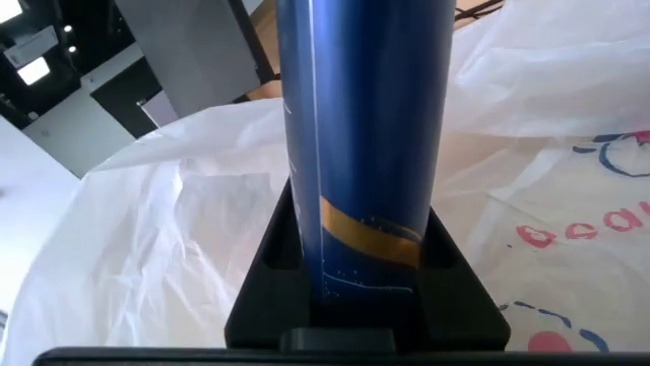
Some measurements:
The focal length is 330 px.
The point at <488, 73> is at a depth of 211 mm.
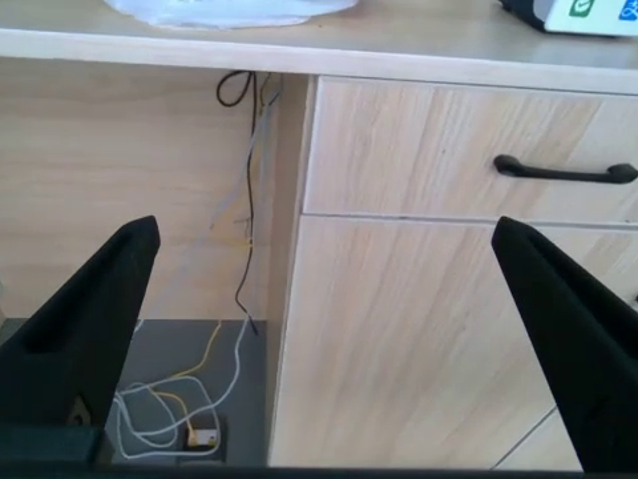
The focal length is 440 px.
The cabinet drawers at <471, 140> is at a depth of 361 mm.
